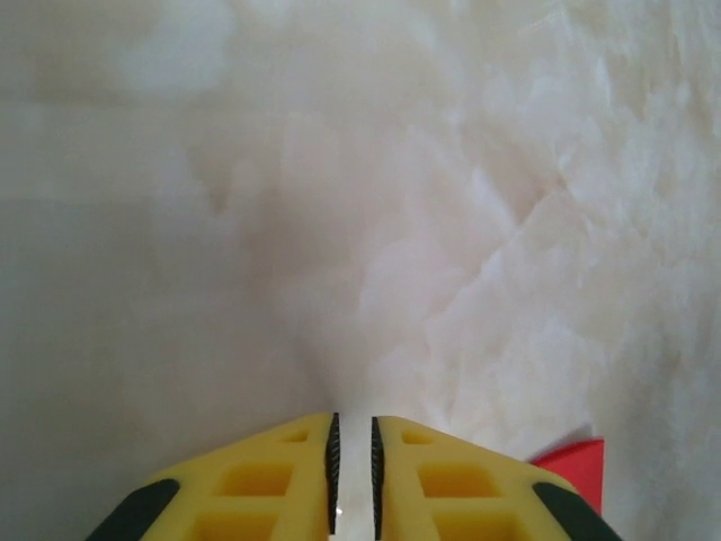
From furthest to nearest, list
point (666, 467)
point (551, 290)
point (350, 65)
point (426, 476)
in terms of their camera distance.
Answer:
1. point (666, 467)
2. point (551, 290)
3. point (350, 65)
4. point (426, 476)

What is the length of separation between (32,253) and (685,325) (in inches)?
10.46

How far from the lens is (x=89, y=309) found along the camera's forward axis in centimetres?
7.3

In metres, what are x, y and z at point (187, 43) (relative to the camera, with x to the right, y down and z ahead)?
(-0.030, -0.042, 0.081)

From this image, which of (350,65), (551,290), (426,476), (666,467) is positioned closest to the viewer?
(426,476)

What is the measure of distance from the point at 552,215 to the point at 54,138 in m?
0.140

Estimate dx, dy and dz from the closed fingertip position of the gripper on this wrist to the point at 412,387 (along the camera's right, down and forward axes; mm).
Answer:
(15, -5, 20)

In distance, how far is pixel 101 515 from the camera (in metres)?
0.074

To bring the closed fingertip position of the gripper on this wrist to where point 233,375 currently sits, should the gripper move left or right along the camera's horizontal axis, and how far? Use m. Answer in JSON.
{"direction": "left", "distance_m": 0.024}

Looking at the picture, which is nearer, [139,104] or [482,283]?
[139,104]

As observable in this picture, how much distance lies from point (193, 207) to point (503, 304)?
0.095 meters

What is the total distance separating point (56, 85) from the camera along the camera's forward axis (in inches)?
2.73

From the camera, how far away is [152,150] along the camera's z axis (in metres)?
0.078

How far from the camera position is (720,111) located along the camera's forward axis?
0.243 m

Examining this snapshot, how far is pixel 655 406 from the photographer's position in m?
0.200

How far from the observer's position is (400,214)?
0.363ft

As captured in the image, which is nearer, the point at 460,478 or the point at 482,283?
the point at 460,478

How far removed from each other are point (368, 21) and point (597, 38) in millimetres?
112

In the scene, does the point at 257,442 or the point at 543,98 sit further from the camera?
the point at 543,98

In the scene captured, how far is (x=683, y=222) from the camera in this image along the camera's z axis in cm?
21.5

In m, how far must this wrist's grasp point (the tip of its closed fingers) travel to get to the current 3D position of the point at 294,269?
0.038

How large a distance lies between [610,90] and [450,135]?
0.096m

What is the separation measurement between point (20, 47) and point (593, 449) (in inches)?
7.64

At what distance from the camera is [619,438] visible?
180mm

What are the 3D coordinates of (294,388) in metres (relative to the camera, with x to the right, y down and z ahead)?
(-0.012, 0.024, 0.094)

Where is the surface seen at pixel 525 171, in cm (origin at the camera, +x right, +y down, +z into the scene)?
(5.5, -3.3, 14.0)

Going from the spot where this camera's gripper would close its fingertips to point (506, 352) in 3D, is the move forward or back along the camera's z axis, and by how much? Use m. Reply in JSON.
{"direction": "forward", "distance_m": 0.042}
